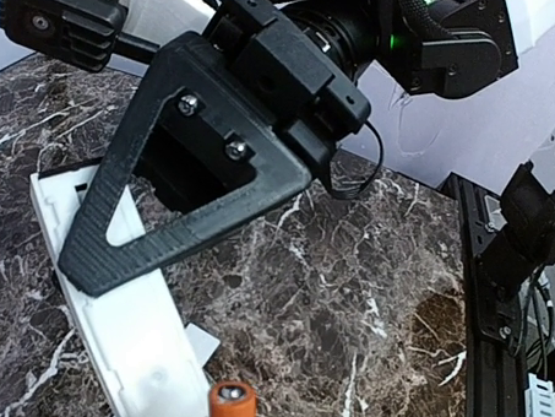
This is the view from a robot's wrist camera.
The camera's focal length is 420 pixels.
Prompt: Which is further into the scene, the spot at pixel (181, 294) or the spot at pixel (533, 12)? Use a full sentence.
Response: Seen from the camera, of the spot at pixel (181, 294) and the spot at pixel (533, 12) the further one is the spot at pixel (181, 294).

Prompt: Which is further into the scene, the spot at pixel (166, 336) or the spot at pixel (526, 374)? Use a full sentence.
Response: Seen from the camera, of the spot at pixel (166, 336) and the spot at pixel (526, 374) the further one is the spot at pixel (526, 374).

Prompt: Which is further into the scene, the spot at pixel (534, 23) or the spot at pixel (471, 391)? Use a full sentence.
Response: Seen from the camera, of the spot at pixel (534, 23) and the spot at pixel (471, 391) the further one is the spot at pixel (471, 391).

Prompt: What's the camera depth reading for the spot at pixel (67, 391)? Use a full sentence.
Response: The image puts the spot at pixel (67, 391) at a depth of 10 in.

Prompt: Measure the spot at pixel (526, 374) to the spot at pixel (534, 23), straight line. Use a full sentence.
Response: Between the spot at pixel (526, 374) and the spot at pixel (534, 23), the distance is 14 in.

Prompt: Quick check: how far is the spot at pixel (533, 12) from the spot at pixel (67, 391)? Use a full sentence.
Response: The estimated distance from the spot at pixel (67, 391) to the spot at pixel (533, 12) is 15 in.

